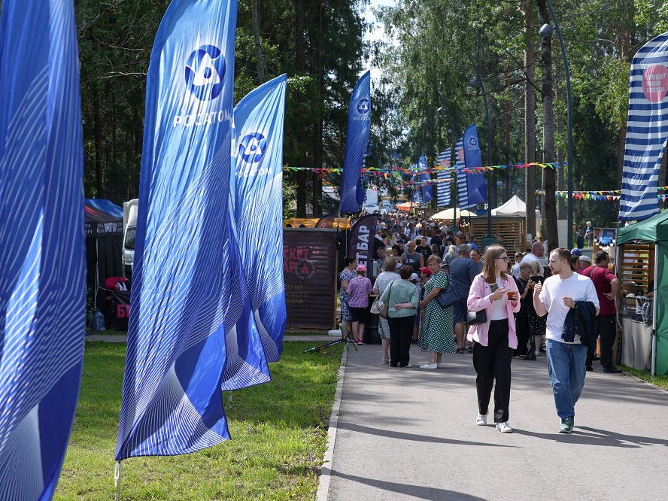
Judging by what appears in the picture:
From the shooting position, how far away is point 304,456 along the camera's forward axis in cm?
753

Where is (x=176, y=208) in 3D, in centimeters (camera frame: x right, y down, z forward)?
(-110, -29, 580)

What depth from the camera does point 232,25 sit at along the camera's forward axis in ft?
20.7

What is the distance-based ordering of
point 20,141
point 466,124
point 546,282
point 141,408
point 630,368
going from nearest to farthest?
point 20,141 < point 141,408 < point 546,282 < point 630,368 < point 466,124

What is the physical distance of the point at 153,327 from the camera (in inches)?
220

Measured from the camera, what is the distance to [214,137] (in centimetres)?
605

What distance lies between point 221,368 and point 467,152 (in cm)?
2389

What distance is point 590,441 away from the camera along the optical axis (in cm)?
804

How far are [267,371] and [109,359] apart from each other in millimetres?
6208

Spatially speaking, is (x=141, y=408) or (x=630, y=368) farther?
(x=630, y=368)

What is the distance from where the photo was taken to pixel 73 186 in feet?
12.1

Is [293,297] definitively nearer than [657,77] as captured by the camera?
No

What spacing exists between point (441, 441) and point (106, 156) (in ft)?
103

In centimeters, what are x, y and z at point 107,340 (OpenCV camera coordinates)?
(-451, 179, 1657)

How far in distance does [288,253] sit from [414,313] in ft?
16.9

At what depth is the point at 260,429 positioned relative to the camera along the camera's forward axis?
850 centimetres

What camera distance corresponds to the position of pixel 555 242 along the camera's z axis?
2371 centimetres

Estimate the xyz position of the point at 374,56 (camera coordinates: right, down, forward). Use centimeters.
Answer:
(169, -817, 3507)

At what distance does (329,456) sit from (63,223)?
4.41m

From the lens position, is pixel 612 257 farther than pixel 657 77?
Yes

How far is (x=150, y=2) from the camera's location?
25.3 meters

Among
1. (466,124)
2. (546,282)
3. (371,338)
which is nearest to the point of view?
(546,282)

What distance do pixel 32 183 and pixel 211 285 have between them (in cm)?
261
